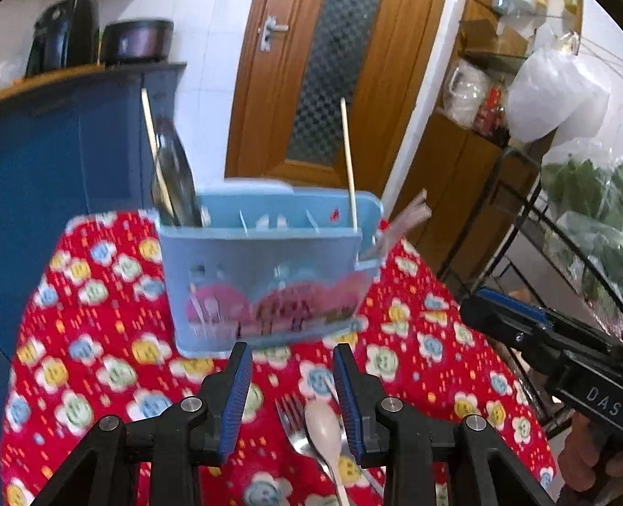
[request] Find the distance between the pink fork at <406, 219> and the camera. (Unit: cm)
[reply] 23.6 cm
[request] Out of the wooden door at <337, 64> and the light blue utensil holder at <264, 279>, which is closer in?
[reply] the light blue utensil holder
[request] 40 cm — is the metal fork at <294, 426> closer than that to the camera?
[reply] yes
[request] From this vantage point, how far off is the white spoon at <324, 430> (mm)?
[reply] 198 mm
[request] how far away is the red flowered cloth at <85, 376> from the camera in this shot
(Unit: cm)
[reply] 17.7 cm
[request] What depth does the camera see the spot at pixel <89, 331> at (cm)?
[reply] 22.1 cm
